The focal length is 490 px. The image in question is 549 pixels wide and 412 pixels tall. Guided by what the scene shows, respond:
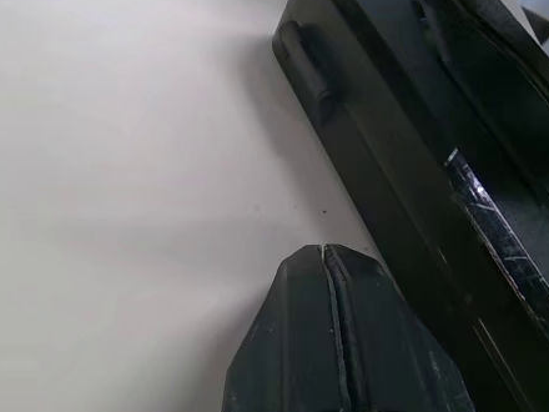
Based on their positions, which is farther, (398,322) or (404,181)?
(404,181)

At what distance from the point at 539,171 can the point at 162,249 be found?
0.078 m

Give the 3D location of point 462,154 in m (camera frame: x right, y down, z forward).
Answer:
(0.037, -0.010, 0.097)

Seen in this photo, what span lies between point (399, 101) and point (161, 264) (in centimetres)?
6.0

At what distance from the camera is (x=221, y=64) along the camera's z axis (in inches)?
5.28

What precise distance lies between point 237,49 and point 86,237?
75 millimetres

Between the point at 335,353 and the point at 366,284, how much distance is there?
1.5 cm

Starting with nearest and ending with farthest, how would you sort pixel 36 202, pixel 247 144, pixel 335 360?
pixel 335 360 < pixel 36 202 < pixel 247 144

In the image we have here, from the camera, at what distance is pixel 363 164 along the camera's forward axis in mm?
114

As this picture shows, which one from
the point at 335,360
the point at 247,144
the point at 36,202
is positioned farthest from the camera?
the point at 247,144

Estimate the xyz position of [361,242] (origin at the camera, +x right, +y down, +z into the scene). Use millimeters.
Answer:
(20, 9, 115)

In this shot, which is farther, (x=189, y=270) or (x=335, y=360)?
(x=189, y=270)

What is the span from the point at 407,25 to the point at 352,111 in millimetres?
26

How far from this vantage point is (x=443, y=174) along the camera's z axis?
0.094 meters

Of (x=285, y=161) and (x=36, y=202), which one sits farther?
(x=285, y=161)

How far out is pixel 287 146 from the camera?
124 millimetres

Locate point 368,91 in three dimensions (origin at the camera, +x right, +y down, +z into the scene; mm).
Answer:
(21, -26, 112)

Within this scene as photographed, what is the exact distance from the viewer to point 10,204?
0.088 meters

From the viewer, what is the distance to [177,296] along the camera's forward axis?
90 mm

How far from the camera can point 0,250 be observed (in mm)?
83

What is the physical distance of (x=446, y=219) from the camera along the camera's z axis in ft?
0.305

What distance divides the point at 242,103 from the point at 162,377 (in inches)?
2.87

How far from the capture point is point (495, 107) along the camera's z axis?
110 mm
